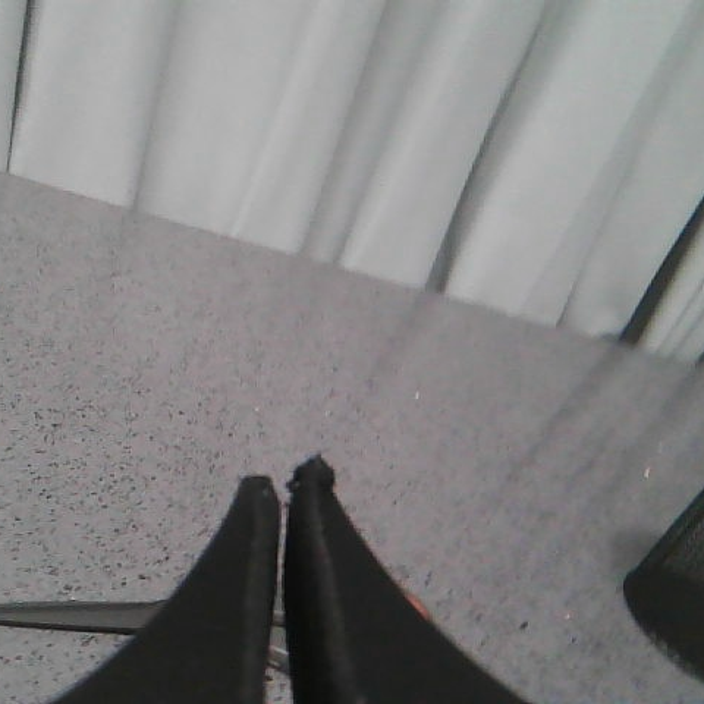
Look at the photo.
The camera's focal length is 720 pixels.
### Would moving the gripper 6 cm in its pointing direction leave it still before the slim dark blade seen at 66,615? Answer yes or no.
Yes

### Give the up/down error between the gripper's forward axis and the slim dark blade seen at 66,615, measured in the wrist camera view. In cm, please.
Around 14.1 cm down, I think.

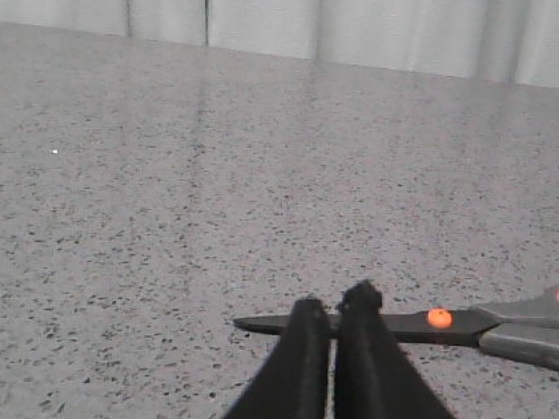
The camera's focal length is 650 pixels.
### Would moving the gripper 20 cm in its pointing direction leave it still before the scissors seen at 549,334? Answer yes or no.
No

